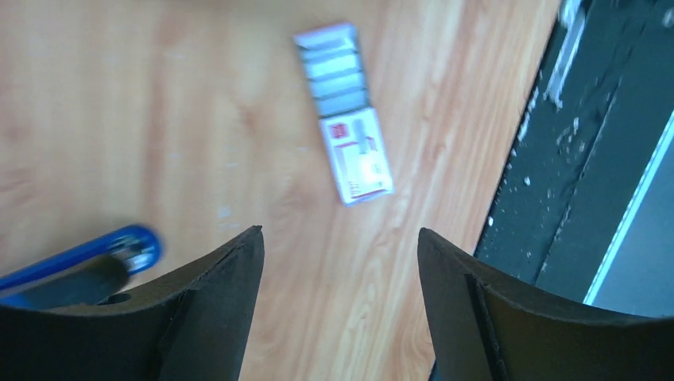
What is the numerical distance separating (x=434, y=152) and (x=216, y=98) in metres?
0.166

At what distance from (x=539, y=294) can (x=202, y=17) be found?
245mm

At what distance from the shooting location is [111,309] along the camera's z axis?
62mm

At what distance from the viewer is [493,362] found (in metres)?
0.075

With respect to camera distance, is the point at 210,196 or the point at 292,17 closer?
the point at 292,17

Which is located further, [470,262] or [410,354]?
[410,354]

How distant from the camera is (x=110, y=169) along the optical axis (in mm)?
249

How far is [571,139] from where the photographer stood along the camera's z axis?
27.3 centimetres

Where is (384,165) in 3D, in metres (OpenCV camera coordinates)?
(0.030, -0.021, 0.256)

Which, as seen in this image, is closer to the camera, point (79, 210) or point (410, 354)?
point (79, 210)

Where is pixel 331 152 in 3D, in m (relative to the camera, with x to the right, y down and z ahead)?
(-0.009, -0.030, 0.249)

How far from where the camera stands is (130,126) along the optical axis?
0.241 metres

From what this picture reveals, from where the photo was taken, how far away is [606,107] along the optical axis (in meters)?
0.265

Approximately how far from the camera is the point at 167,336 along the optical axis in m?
0.067

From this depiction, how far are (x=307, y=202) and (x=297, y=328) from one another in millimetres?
118

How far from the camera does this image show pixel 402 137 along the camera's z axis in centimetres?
26.2

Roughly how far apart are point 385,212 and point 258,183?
0.102 meters

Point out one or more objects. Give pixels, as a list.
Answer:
- dark-blue stapler (87, 257)
